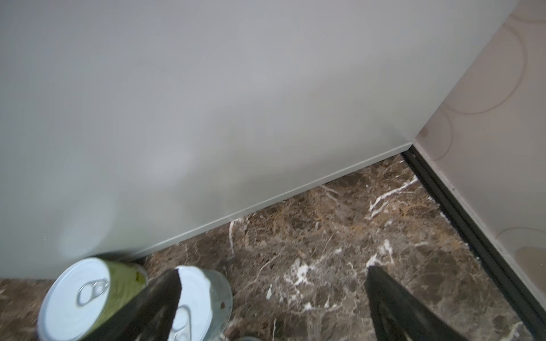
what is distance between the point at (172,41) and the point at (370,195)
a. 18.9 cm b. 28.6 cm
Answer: b. 28.6 cm
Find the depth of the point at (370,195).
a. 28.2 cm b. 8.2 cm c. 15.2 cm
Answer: a. 28.2 cm
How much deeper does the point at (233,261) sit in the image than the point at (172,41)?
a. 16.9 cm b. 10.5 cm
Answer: a. 16.9 cm
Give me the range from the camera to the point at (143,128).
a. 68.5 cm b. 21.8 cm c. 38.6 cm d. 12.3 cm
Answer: d. 12.3 cm
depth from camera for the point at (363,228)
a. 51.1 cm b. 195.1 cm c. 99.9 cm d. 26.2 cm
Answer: d. 26.2 cm
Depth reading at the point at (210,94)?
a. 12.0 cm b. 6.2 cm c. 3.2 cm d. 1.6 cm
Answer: a. 12.0 cm
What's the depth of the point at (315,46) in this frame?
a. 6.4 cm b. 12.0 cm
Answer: b. 12.0 cm
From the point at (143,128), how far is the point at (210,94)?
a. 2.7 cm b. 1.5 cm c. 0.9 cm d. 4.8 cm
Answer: d. 4.8 cm
